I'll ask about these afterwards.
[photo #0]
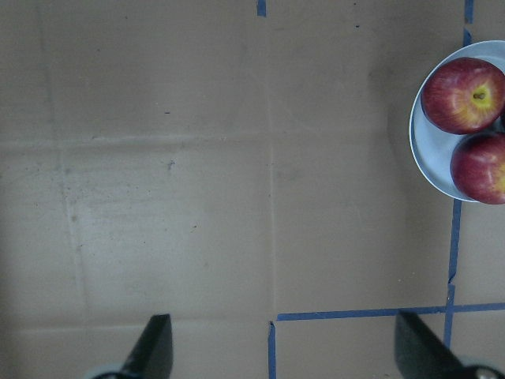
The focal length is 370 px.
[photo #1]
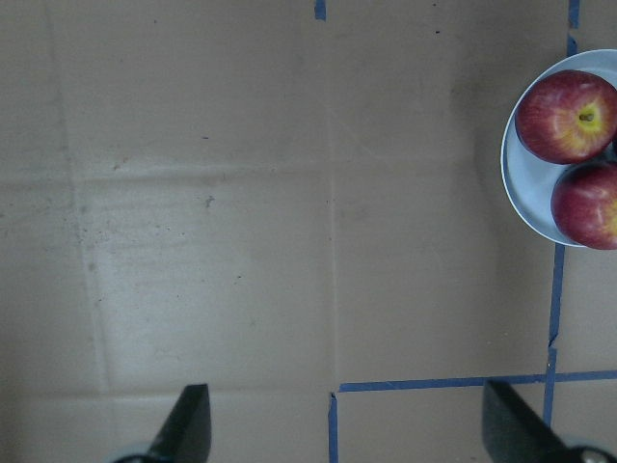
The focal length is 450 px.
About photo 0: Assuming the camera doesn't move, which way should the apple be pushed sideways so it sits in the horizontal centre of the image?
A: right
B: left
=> B
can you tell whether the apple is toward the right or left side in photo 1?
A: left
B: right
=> B
